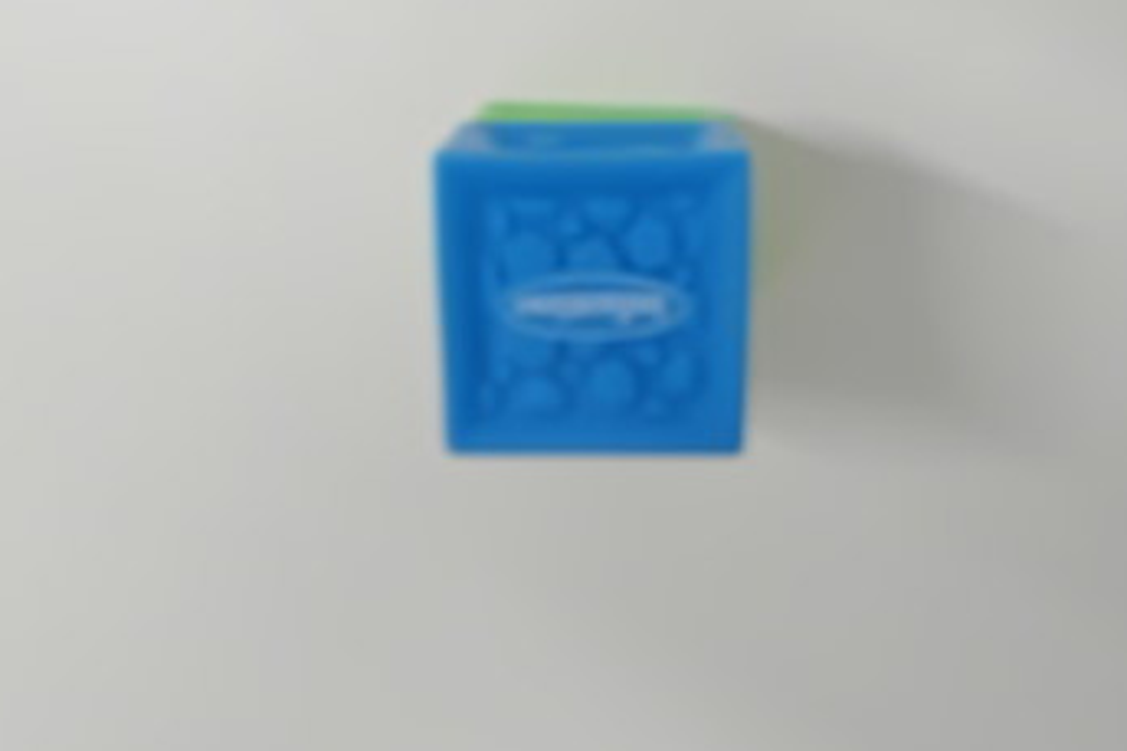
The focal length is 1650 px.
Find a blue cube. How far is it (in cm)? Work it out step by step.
Location: (594, 241)
Edges: (443, 286), (748, 286)
Span in the image = 748 - 443 = 305 px
Physical span: about 5.2 cm
Depth = focal length * physical span / span in the image = 1650 * 5.2 / 305 = 28.1 cm
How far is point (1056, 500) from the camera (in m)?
0.401
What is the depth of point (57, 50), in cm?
37.0
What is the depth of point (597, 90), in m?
0.373
